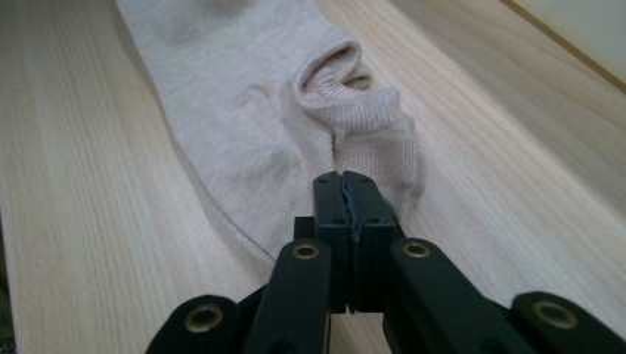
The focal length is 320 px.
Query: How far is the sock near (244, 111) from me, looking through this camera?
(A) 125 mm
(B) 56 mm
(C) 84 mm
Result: (A)
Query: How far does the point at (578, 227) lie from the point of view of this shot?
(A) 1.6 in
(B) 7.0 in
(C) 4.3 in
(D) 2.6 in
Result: (C)
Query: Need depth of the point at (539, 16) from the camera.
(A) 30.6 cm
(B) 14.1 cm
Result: (B)
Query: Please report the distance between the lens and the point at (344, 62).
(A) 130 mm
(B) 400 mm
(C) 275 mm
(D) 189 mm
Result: (A)
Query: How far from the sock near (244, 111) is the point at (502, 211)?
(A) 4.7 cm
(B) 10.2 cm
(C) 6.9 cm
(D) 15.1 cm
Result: (B)
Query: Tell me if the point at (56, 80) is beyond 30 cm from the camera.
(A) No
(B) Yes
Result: (A)
